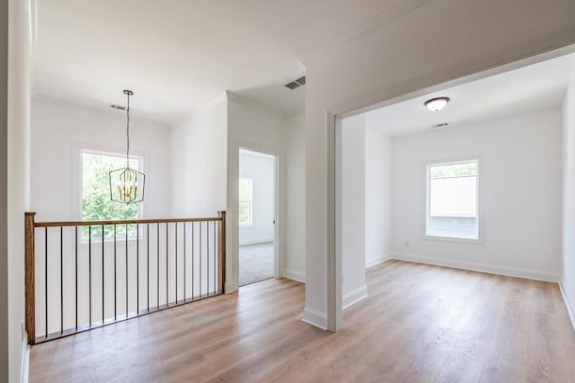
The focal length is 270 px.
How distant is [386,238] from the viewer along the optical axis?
576cm

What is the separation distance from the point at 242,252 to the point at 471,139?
226 inches

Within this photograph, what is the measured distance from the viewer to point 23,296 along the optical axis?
199 centimetres

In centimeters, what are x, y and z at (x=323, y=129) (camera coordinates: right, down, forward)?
(36, -62, 265)

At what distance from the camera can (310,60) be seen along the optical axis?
2.79m

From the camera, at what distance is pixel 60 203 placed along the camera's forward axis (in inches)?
162

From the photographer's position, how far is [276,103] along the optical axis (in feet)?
13.6

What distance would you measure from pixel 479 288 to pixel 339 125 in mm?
3251

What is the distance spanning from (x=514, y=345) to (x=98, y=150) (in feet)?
19.6

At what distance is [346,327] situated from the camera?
2612 millimetres

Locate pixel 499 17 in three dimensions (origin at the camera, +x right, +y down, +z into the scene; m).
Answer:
(1.31, -1.07, 1.65)

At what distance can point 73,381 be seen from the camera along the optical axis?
183cm

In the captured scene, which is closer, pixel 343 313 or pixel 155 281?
pixel 343 313

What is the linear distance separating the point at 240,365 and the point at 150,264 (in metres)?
3.63

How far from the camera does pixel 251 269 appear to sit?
5.16m

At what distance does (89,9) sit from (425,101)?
394cm

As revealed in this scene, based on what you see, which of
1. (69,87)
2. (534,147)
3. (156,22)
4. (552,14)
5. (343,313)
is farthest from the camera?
(534,147)

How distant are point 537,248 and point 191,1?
5.76 meters

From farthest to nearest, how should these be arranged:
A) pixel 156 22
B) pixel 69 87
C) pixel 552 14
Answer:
pixel 69 87 > pixel 156 22 > pixel 552 14

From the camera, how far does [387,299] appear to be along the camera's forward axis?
335cm

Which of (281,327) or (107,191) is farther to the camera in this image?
(107,191)

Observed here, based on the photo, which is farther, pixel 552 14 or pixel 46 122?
pixel 46 122

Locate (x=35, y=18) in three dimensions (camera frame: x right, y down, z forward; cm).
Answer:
(-210, -144, 225)
